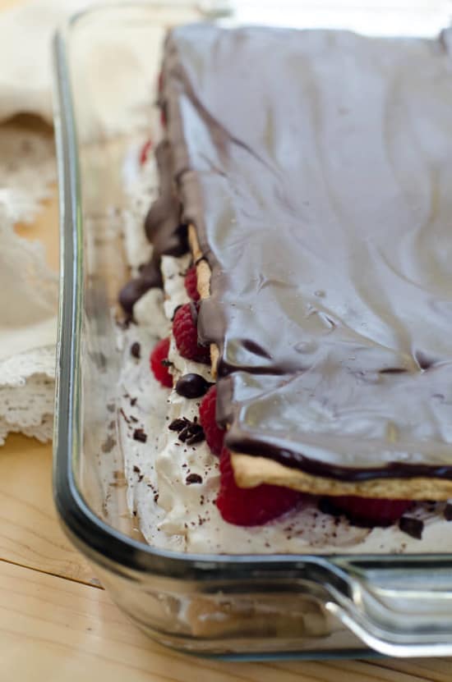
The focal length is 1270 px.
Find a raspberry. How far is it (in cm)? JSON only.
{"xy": [371, 509], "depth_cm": 35.1}
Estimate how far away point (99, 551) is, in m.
0.33
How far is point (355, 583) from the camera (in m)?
0.33
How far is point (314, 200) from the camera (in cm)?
43.0
